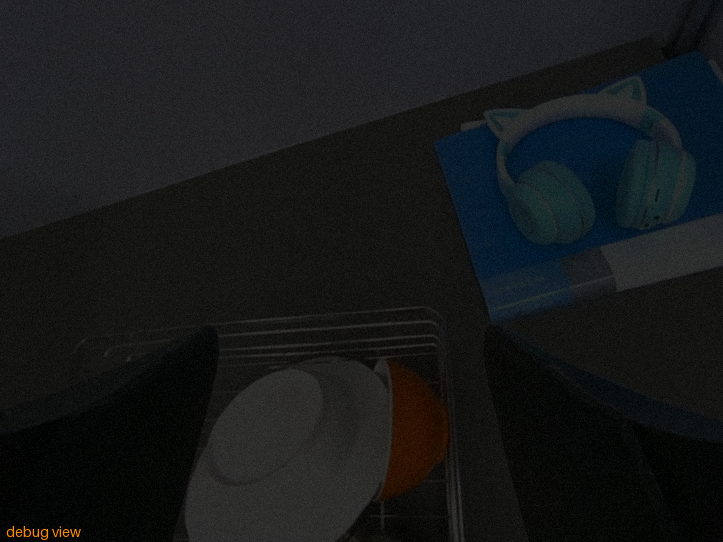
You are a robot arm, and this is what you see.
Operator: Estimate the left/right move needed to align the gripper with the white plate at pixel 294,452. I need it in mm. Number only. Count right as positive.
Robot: -47
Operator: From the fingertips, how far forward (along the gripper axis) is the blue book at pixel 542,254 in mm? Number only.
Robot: 235
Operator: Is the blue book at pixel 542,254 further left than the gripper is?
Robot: nope
